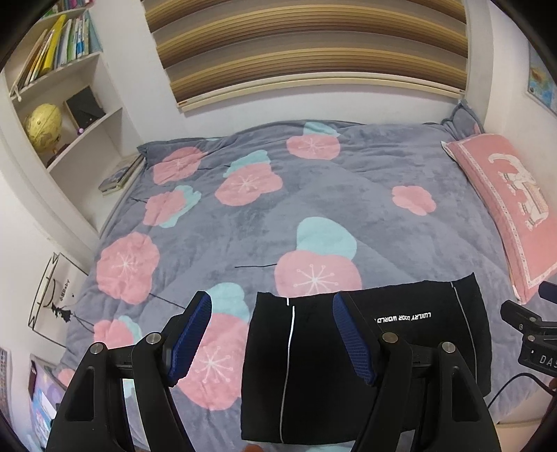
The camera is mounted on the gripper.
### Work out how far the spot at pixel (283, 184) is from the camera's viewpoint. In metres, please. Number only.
0.657

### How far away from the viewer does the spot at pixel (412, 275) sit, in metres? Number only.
0.428

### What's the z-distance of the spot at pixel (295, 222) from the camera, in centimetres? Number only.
56.6

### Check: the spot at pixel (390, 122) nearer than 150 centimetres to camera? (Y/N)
Y.

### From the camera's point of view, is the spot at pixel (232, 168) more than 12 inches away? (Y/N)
Y.

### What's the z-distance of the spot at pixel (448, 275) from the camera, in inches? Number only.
15.8

